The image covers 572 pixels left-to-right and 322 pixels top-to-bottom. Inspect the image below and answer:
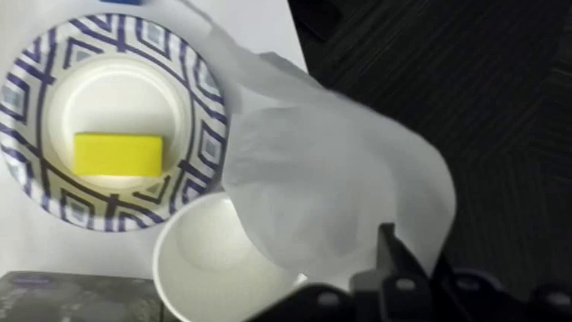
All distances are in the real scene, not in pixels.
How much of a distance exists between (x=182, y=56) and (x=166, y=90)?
0.03 m

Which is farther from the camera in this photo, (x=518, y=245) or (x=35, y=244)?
(x=518, y=245)

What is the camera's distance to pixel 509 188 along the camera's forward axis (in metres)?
1.38

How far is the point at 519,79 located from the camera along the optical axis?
1375 mm

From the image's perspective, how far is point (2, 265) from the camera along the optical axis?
41.4 cm

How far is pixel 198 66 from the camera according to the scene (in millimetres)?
423

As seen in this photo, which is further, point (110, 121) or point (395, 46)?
point (395, 46)

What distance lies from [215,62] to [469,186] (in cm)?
106.0

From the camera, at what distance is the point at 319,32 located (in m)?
1.26

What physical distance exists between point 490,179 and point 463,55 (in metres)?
0.31

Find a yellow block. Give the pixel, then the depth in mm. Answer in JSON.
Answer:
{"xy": [119, 155], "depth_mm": 406}

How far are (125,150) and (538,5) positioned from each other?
127.8 cm

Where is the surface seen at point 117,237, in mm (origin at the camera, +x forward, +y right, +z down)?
(429, -130, 59)

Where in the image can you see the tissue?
(328,176)

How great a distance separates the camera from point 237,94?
445 mm

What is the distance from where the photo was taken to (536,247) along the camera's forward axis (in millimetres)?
1405

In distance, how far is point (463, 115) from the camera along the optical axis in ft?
4.43

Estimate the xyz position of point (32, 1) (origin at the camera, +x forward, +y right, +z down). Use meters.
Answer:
(0.411, -0.181, -0.113)
